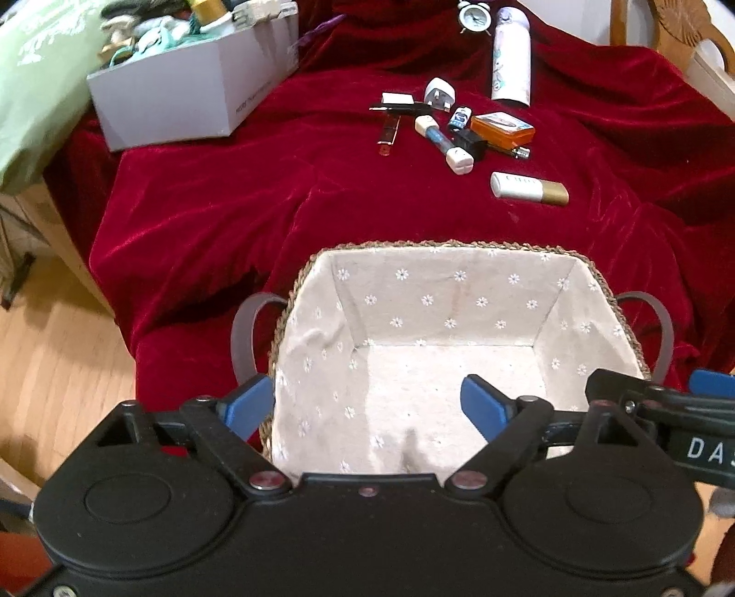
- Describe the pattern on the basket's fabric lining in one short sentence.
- The lining is scattered with small white daisy-like flowers.
- How far into the scene is the spot at pixel (230, 375), counting from the camera in inches?
- 10.1 inches from the camera.
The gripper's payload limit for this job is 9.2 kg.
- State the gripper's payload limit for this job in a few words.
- 9.2 kg
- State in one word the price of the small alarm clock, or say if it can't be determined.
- Unknown
- Camera-to-lined wicker basket at pixel (453, 244) range in inches?
- 10.2 inches.
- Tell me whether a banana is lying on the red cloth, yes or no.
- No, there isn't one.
